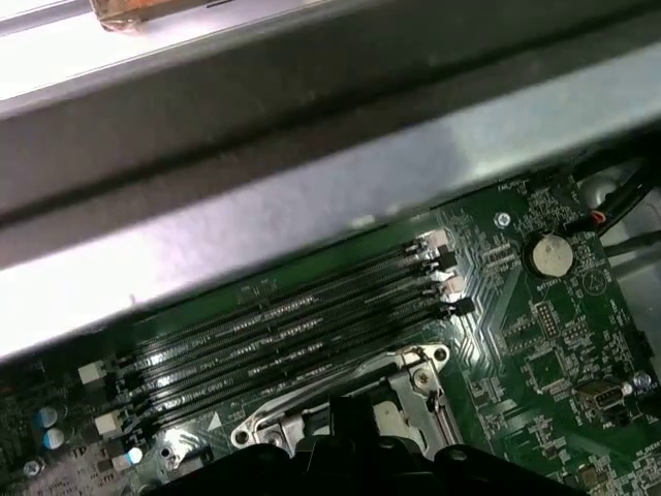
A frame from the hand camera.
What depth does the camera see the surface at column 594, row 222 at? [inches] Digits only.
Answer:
7.1
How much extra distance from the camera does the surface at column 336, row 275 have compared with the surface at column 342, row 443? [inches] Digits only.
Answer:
2.9
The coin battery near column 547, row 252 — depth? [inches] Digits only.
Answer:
7.4
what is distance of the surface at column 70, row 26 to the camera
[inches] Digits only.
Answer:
8.0
